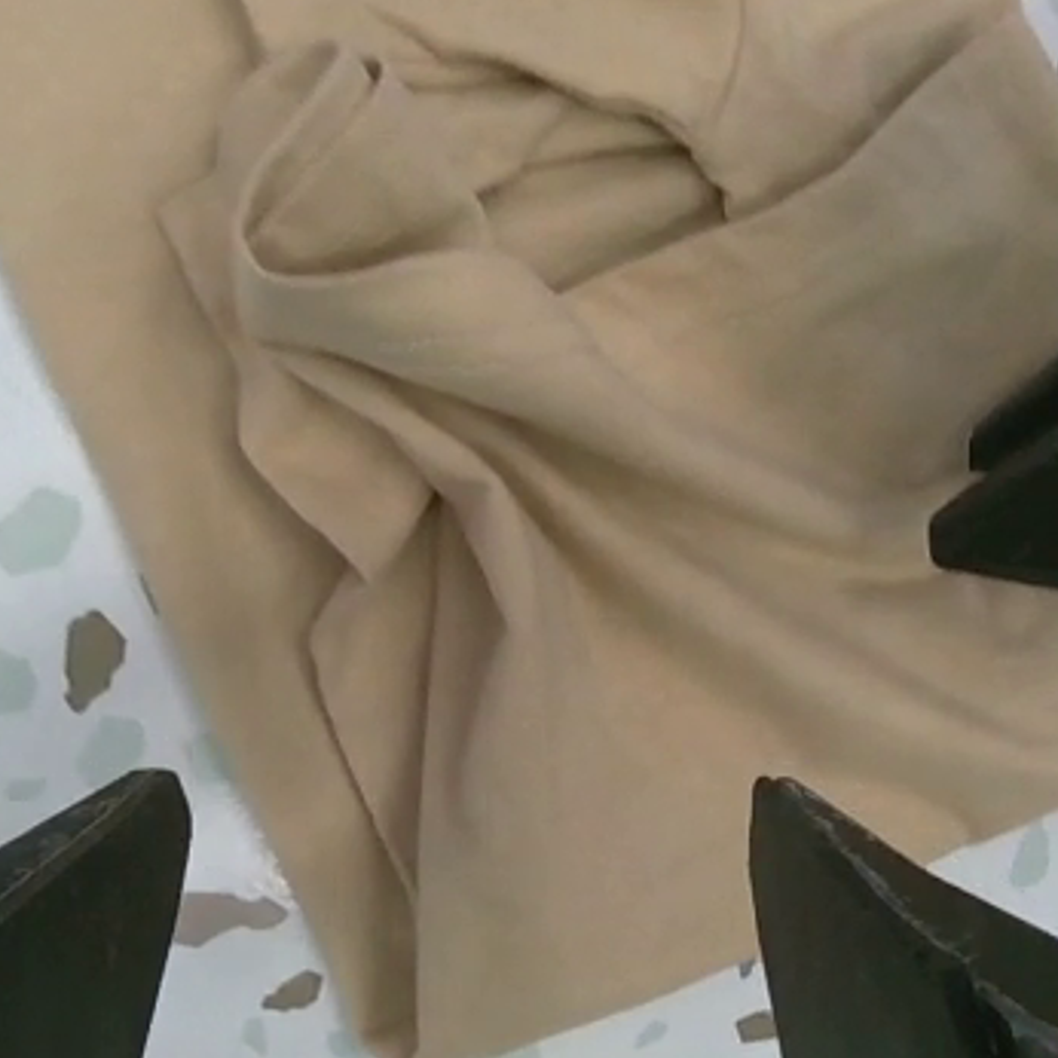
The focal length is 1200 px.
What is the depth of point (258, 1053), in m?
0.258
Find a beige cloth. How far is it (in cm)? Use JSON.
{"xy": [628, 224], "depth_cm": 27.3}
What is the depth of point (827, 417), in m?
0.283
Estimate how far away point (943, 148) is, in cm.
27.2
